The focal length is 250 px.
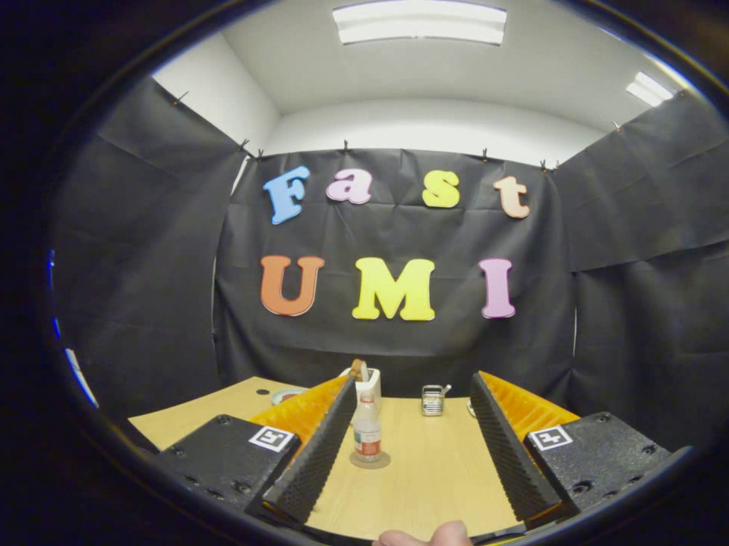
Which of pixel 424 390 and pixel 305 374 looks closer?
pixel 424 390

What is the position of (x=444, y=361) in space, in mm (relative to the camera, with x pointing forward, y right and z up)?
(921, 316, -418)

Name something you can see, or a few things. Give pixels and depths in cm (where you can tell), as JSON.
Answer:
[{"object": "small metallic mesh container", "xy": [433, 400]}, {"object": "white cup", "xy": [373, 383], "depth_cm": 65.3}, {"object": "thin round greyish coaster", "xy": [370, 459], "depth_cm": 41.5}]

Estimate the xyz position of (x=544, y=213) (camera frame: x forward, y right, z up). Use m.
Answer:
(1.005, 0.908, 0.373)

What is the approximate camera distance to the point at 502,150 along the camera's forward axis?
4.080ft

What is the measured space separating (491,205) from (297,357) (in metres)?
1.26

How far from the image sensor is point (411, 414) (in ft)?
2.14

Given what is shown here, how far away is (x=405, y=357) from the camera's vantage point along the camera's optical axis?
3.139 feet

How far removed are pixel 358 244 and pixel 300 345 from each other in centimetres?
59.6

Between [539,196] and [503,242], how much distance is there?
1.370 ft

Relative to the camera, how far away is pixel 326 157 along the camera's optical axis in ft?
4.58

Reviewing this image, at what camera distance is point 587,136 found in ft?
3.69

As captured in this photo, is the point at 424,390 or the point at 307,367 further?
the point at 307,367

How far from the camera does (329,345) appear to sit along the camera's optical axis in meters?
1.04

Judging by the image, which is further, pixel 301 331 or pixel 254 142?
pixel 254 142

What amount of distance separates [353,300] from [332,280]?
148 millimetres

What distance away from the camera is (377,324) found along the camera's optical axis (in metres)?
1.03

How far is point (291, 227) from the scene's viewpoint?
128.1 cm
